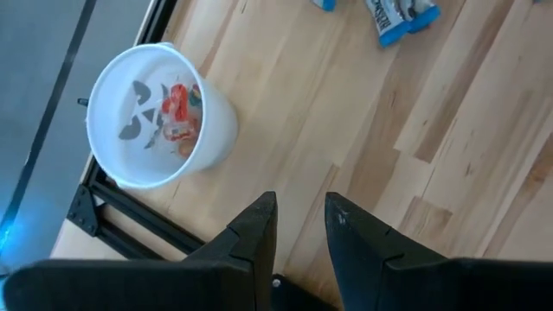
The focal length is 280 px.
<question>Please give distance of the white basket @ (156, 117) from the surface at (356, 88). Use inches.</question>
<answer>10</answer>
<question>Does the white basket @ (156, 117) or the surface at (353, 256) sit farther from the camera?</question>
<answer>white basket @ (156, 117)</answer>
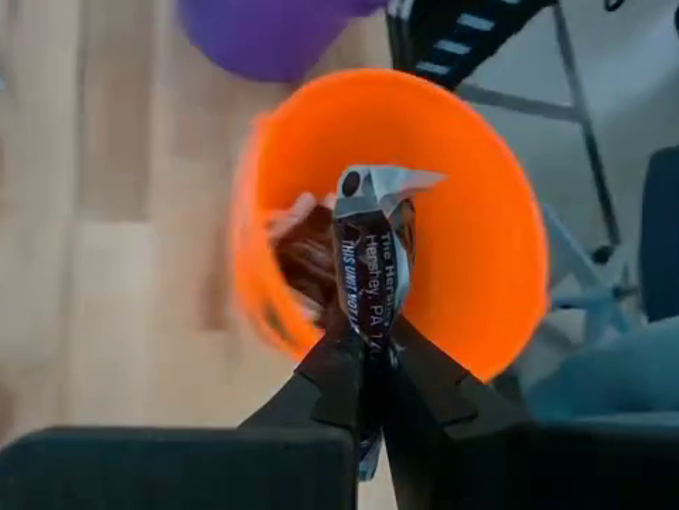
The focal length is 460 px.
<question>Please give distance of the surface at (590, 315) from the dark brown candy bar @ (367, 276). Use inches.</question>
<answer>60</answer>
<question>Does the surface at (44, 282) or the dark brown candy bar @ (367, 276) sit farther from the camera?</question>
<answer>surface at (44, 282)</answer>
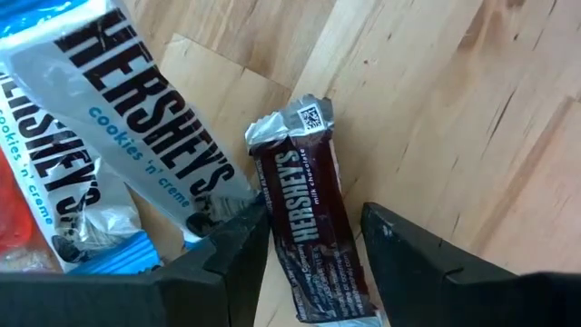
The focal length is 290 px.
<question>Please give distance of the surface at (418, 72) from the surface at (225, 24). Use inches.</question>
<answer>2</answer>
